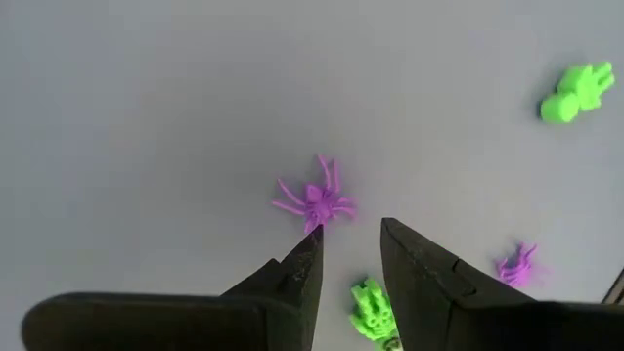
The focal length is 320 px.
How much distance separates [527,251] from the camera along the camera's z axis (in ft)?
0.544

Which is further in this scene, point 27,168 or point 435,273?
point 27,168

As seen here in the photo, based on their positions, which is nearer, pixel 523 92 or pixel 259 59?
pixel 259 59

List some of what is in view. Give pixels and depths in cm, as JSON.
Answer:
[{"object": "green trinket", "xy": [373, 311], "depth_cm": 13.0}, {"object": "purple spider", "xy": [317, 203], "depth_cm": 12.4}]

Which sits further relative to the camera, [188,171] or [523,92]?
[523,92]

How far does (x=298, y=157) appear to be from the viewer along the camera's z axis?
11.9cm

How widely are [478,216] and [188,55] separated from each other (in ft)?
0.471

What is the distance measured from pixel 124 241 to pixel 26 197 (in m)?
0.030

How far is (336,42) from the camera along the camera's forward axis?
0.115 metres

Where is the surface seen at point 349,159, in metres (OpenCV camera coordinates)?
(0.015, -0.006, 0.125)

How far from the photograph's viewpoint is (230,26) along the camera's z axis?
0.338 feet

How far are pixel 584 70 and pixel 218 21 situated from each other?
0.156 meters

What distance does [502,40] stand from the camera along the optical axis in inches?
5.39

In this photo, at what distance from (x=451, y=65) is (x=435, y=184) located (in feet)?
0.166

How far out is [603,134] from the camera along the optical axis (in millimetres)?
170

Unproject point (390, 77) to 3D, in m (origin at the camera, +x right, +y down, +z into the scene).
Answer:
(0.031, -0.038, 0.124)

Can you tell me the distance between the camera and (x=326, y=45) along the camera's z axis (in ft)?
0.373

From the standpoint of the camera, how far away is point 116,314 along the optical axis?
3.5 cm
